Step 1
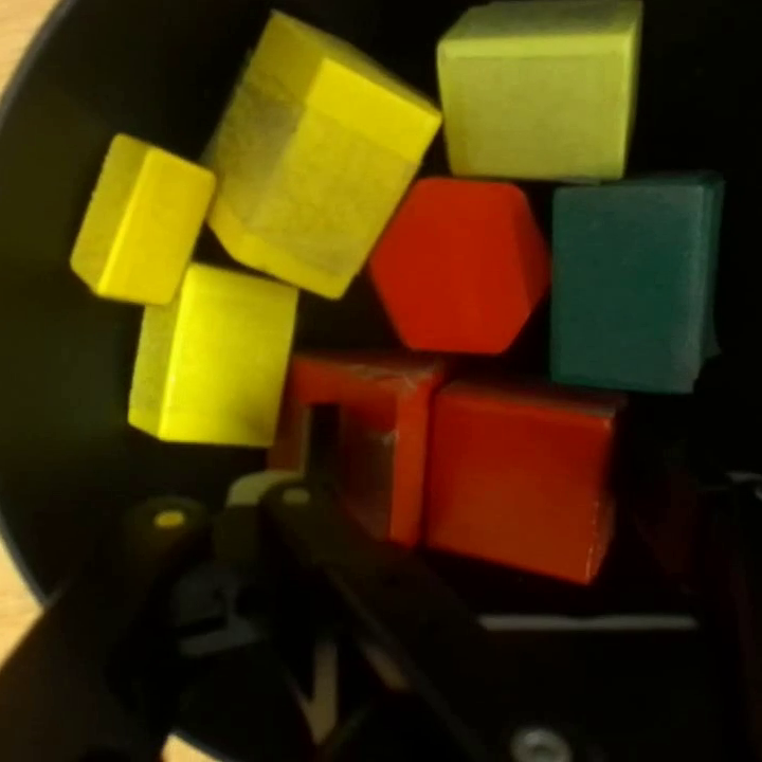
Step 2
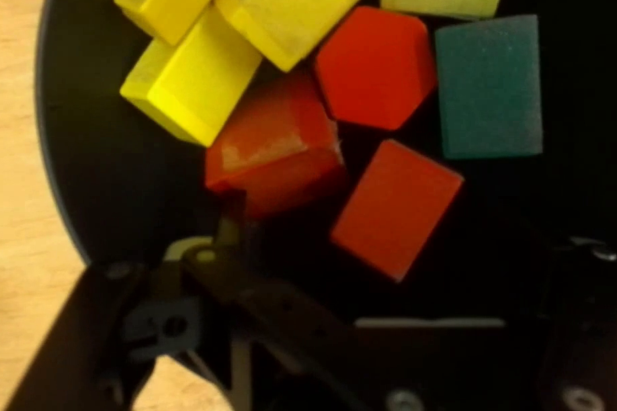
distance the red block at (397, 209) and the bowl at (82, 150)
Roughly 3.5 in

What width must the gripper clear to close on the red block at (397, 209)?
Roughly 1.0 in

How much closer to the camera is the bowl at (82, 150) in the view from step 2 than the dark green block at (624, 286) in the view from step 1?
1.1 in

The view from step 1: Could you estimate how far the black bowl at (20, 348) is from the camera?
Roughly 5.4 in

